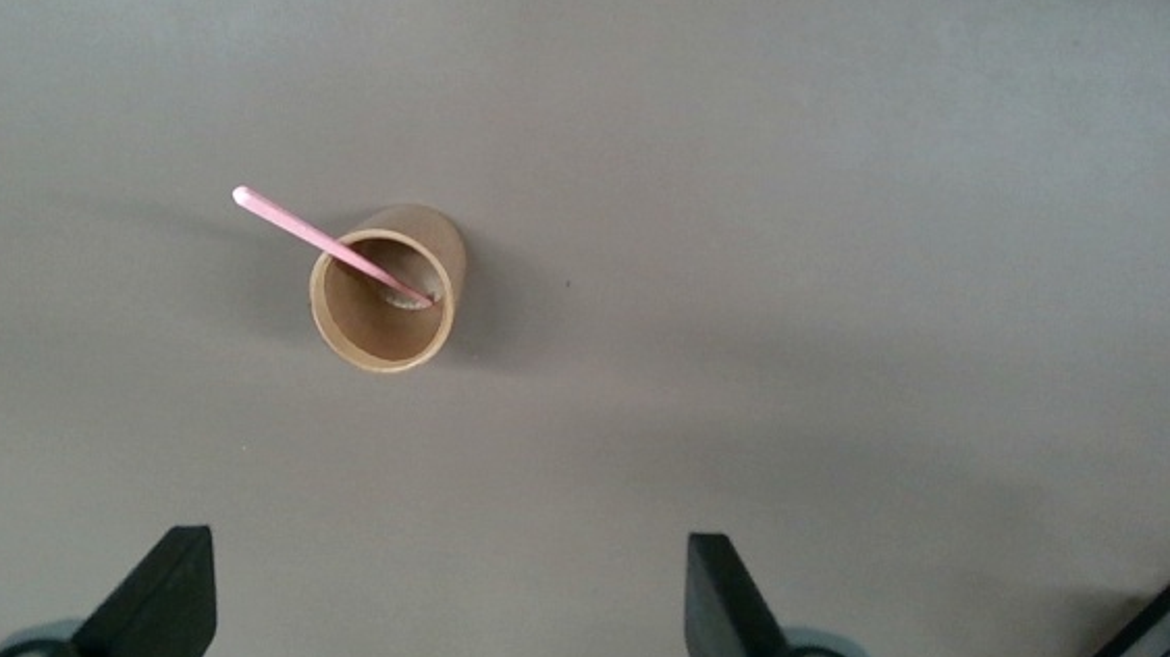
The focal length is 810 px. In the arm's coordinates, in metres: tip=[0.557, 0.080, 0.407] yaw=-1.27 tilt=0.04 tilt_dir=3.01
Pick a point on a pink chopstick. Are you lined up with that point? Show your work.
Pink chopstick: pixel (244, 196)
Spot straight below the gripper: (498, 255)
Offset right in the picture ≈ -0.107 m
Offset up in the picture ≈ 0.058 m
Picture right, in the arm's axes = (cos(yaw), sin(yaw)) = (cos(-1.27), sin(-1.27)) = (0.296, -0.955)
Picture up, in the arm's axes = (-sin(yaw), cos(yaw)) = (0.955, 0.296)
Move = offset right × picture right + offset up × picture up = -0.107 × (0.296, -0.955) + 0.058 × (0.955, 0.296) = (0.024, 0.119) m
New position = tip + move = (0.557, 0.080) + (0.024, 0.119) = (0.581, 0.199) m
Distance to move = √(0.024² + 0.119²) = 0.121 m
Lined up (within 0.02 m)? 0.121 ≥ 0.02, so no
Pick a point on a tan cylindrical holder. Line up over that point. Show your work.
Tan cylindrical holder: pixel (373, 325)
Spot straight below the gripper: (498, 255)
Offset right in the picture ≈ -0.077 m
Offset up in the picture ≈ -0.034 m
Picture right, in the arm's axes = (cos(yaw), sin(yaw)) = (cos(-1.27), sin(-1.27)) = (0.296, -0.955)
Picture up, in the arm's axes = (-sin(yaw), cos(yaw)) = (0.955, 0.296)
Move = offset right × picture right + offset up × picture up = -0.077 × (0.296, -0.955) + (-0.034) × (0.955, 0.296) = (-0.055, 0.063) m
New position = tip + move = (0.557, 0.080) + (-0.055, 0.063) = (0.502, 0.143) m
Distance to move = √((-0.055)² + 0.063²) = 0.084 m
Lined up to begin with (within 0.02 m)? 0.084 ≥ 0.02, so no
